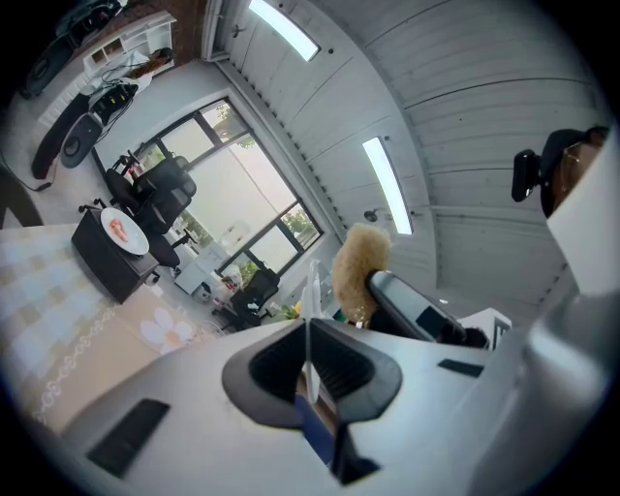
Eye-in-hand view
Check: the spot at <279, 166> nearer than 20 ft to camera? Yes.
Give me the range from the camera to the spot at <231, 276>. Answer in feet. Its depth is about 7.4 ft.
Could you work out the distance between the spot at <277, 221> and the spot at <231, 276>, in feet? Somewhere around 4.3 ft.
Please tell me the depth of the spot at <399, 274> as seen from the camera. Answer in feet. That's 9.5 ft.
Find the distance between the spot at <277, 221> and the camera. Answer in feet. I'd say 9.2 ft.
